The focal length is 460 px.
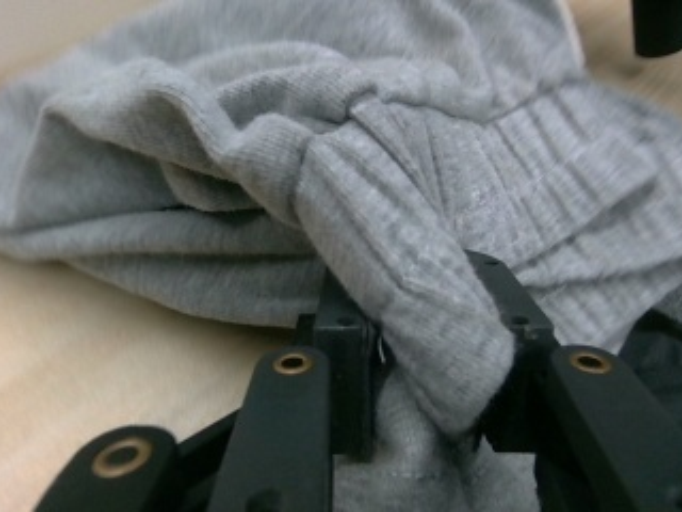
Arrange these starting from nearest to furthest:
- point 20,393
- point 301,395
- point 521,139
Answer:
point 301,395
point 20,393
point 521,139

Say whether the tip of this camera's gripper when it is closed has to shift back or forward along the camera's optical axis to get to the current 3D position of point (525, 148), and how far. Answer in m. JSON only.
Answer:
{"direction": "forward", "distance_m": 0.035}

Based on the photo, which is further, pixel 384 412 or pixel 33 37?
pixel 33 37

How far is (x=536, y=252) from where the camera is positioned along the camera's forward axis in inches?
4.71

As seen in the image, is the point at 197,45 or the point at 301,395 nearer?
the point at 301,395

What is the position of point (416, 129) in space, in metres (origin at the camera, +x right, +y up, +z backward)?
(0.018, 0.029, -0.107)

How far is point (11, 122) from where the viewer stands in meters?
0.153

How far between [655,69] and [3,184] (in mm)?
290

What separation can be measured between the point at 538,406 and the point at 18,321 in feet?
0.428

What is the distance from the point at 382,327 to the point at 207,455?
0.033 meters

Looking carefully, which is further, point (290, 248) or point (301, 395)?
point (290, 248)

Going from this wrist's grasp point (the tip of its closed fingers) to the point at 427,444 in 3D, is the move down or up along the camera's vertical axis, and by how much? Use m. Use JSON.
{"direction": "down", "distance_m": 0.024}

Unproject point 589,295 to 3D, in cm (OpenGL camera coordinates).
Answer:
(6.9, -1.1, -12.2)

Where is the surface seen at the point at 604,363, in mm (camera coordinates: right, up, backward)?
(40, -16, -67)

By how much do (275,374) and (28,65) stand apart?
0.583 feet

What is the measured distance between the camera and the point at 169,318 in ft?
0.432

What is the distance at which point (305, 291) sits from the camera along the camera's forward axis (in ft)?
0.341

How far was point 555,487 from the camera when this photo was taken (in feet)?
0.218

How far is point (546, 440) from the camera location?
7.0 cm

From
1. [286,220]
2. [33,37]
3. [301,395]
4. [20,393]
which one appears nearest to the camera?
[301,395]

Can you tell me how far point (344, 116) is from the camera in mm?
95

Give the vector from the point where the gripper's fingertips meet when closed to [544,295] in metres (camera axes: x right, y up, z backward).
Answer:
(0.037, -0.003, -0.008)

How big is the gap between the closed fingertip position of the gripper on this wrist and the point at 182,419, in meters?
0.066

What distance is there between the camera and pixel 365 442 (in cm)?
7.7

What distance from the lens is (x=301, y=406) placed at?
61 millimetres

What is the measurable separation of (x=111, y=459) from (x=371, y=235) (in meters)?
0.050

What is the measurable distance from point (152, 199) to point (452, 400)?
8.0 cm
